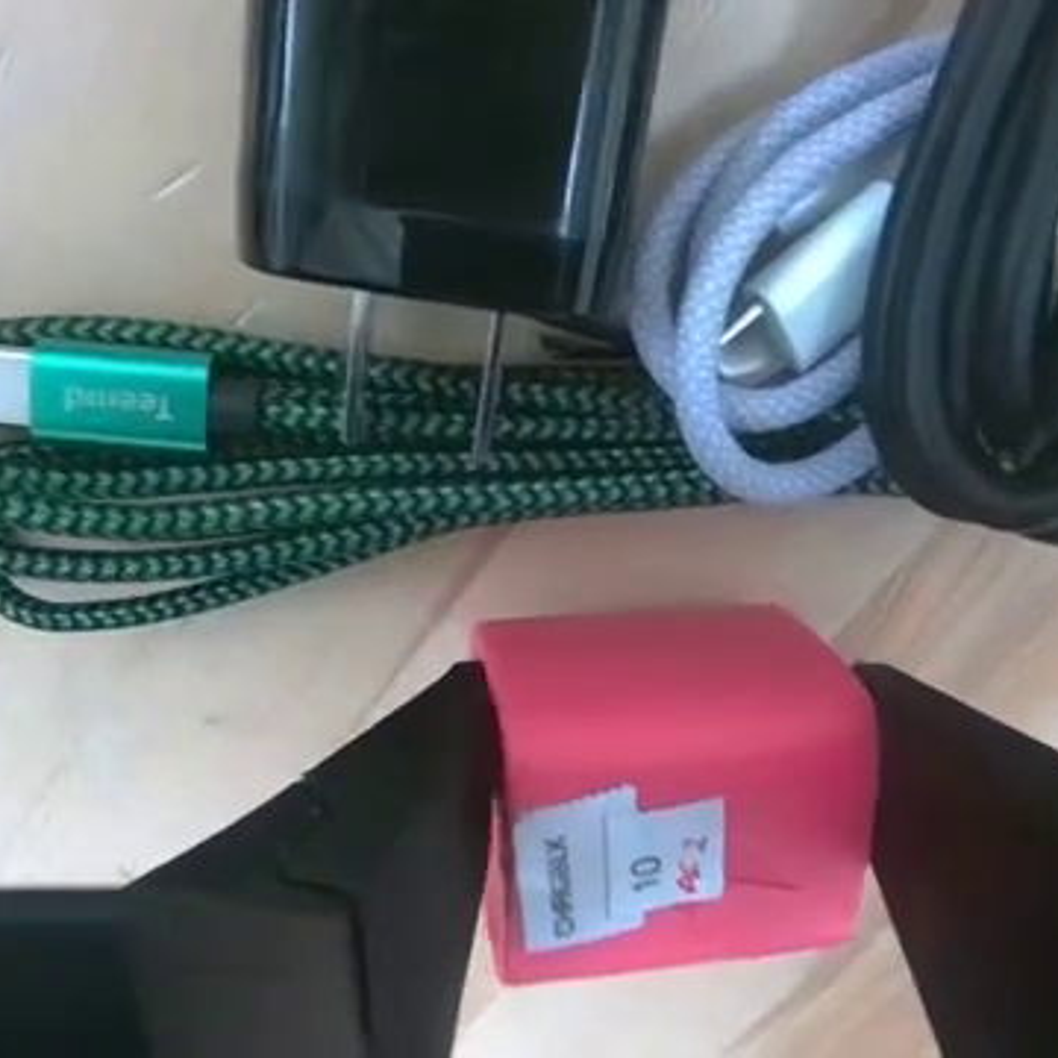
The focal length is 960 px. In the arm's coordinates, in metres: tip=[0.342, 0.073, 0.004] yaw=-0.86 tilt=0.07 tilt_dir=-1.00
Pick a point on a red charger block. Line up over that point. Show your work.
Red charger block: pixel (683, 715)
Spot straight below the gripper: (678, 700)
Error right in the image ≈ -0.001 m
Error up in the image ≈ 0.006 m
Image right, in the arm's axes = (cos(yaw), sin(yaw)) = (cos(-0.86), sin(-0.86)) = (0.652, -0.758)
Image up, in the arm's axes = (-sin(yaw), cos(yaw)) = (0.758, 0.652)
Move = error right · image right + error up · image up = -0.001 · (0.652, -0.758) + 0.006 · (0.758, 0.652) = (0.004, 0.005) m
Target = tip + move = (0.342, 0.073) + (0.004, 0.005) = (0.346, 0.078) m
Length of the move = √(0.004² + 0.005²) = 0.006 m
Already lined up (within 0.02 m)? 0.006 < 0.02, so yes
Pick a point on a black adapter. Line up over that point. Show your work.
Black adapter: pixel (448, 113)
Spot straight below the gripper: (678, 700)
Error right in the image ≈ -0.022 m
Error up in the image ≈ 0.061 m
Image right, in the arm's axes = (cos(yaw), sin(yaw)) = (cos(-0.86), sin(-0.86)) = (0.652, -0.758)
Image up, in the arm's axes = (-sin(yaw), cos(yaw)) = (0.758, 0.652)
Move = error right · image right + error up · image up = -0.022 · (0.652, -0.758) + 0.061 · (0.758, 0.652) = (0.032, 0.056) m
Target = tip + move = (0.342, 0.073) + (0.032, 0.056) = (0.374, 0.129) m
Length of the move = √(0.032² + 0.056²) = 0.064 m
Already lined up (within 0.02 m)? 0.064 ≥ 0.02, so no
